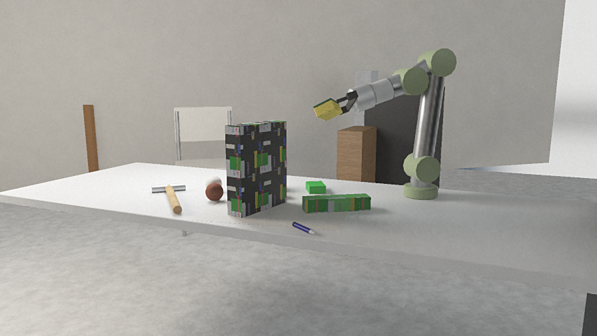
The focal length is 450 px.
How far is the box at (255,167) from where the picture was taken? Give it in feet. 4.1 feet.
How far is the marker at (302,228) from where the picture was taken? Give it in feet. 3.6 feet.
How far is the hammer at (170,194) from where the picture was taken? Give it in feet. 4.5 feet.
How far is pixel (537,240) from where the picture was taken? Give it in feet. 3.4 feet.
